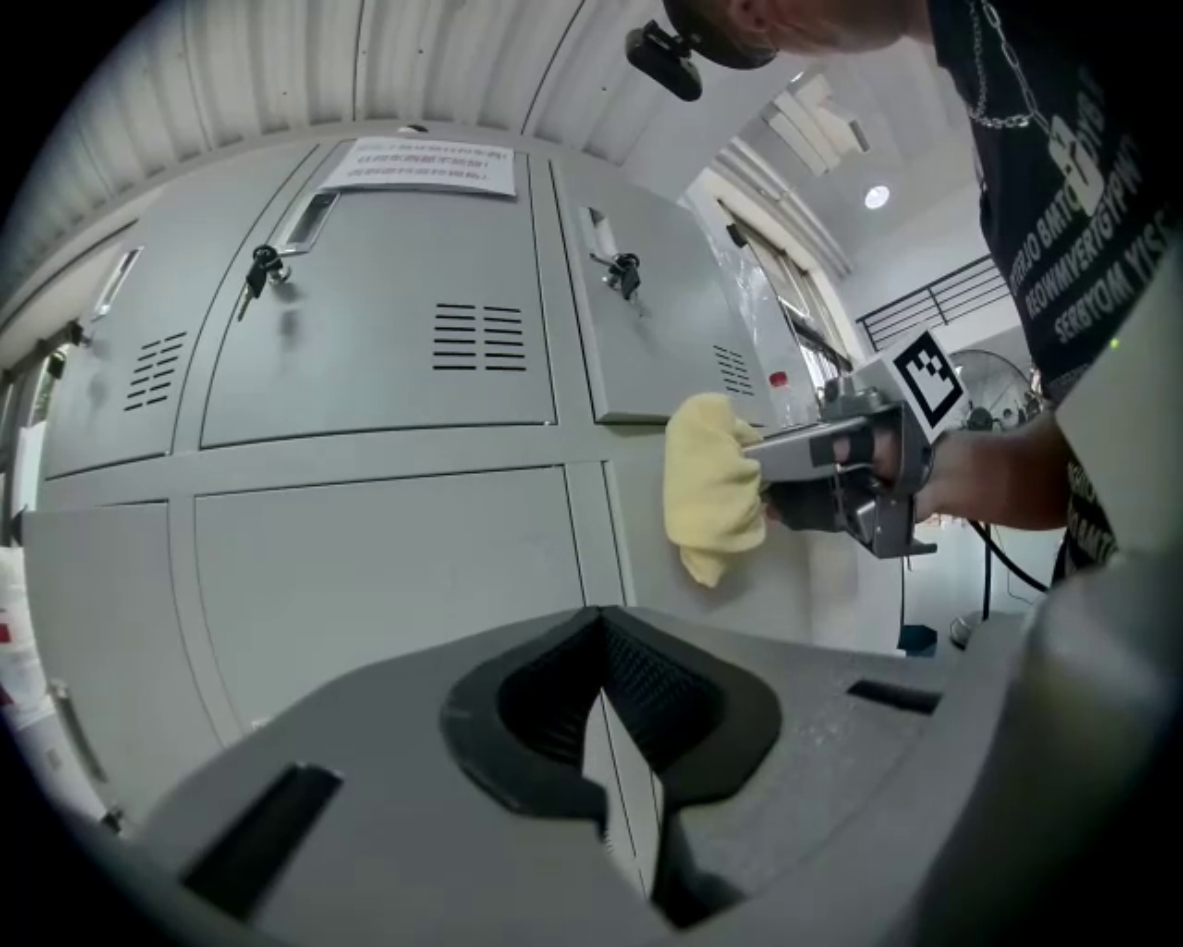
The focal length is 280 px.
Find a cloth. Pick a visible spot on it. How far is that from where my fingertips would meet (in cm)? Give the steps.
Where the fingertips would meet: pixel (613, 599), depth ≈ 11.0 cm
Cloth: pixel (712, 485), depth ≈ 16.2 cm
Ahead = object depth - fingertip depth = 16.2 - 11.0 = 5.2 cm
Right of the fingertips ≈ 6.4 cm
Down from the fingertips ≈ -4.5 cm
Distance = sqrt(ahead^2 + right^2 + down^2) = sqrt(5.2^2 + 6.4^2 + (-4.5)^2) = 9.4 cm
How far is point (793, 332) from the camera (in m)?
2.283
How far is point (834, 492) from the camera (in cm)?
18.4
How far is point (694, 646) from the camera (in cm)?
7.2
